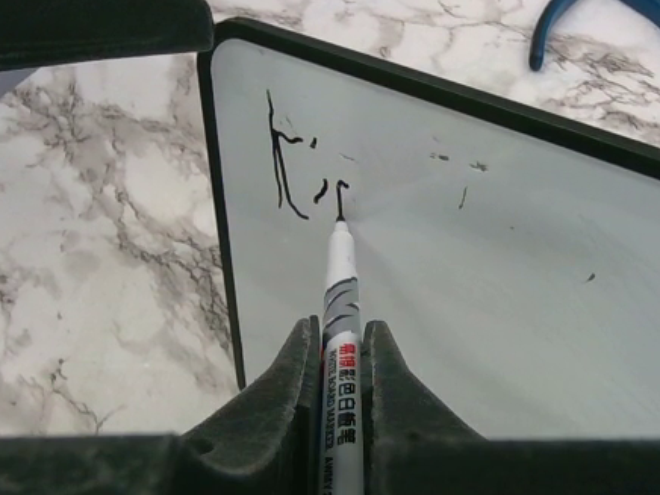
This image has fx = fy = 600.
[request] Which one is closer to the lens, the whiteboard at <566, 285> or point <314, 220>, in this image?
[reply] Between point <314, 220> and the whiteboard at <566, 285>, the nearer to the camera turns out to be the whiteboard at <566, 285>.
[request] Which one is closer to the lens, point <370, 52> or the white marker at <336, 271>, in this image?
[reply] Between the white marker at <336, 271> and point <370, 52>, the nearer to the camera turns out to be the white marker at <336, 271>.
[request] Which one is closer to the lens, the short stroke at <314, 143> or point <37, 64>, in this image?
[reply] Between point <37, 64> and the short stroke at <314, 143>, the nearer to the camera turns out to be point <37, 64>.
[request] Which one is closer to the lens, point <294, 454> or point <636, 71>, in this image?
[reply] Between point <636, 71> and point <294, 454>, the nearer to the camera turns out to be point <294, 454>.
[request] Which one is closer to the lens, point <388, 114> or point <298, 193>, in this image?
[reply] Between point <298, 193> and point <388, 114>, the nearer to the camera turns out to be point <388, 114>.
